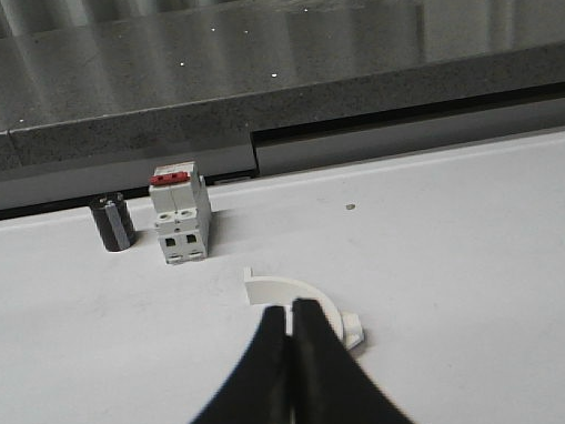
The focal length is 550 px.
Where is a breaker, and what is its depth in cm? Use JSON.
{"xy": [177, 187], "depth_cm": 44.6}
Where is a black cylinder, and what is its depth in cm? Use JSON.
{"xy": [108, 208], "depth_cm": 47.5}
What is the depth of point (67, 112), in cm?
56.2
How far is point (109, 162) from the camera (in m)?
0.569
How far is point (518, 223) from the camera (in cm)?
44.1
